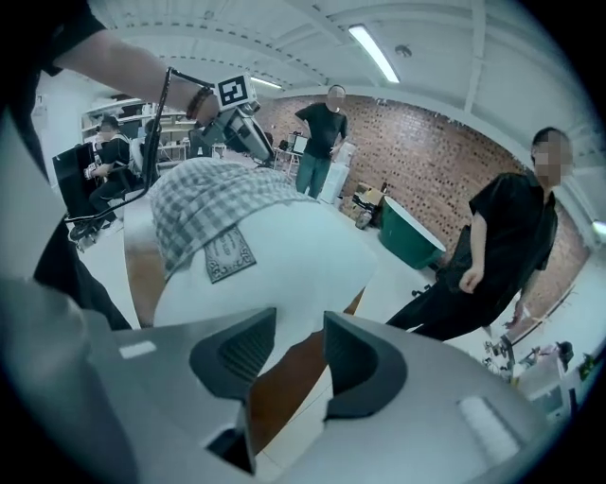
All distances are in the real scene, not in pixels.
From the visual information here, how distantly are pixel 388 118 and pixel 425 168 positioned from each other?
1297mm

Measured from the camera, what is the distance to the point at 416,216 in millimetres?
2395

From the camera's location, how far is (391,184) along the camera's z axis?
2.589 meters

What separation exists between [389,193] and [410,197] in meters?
0.431

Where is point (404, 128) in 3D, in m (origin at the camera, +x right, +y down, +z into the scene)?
(2.030, -2.168, 2.066)

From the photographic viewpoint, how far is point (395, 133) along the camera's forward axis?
2.227 meters

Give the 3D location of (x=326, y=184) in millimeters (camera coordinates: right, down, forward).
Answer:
(555, -1216, 3184)

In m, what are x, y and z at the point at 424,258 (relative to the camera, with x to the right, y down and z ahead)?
(2.012, 0.349, 1.932)

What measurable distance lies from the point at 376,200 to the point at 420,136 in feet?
5.264

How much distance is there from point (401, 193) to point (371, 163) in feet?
3.012

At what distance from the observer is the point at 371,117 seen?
7.950 feet

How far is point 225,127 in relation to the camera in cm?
22.0

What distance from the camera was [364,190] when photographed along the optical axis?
8.706ft

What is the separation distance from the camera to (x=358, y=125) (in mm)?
2677

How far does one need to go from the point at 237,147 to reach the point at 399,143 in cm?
333.1

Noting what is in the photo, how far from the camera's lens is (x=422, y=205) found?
7.427 feet

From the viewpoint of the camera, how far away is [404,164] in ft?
7.549
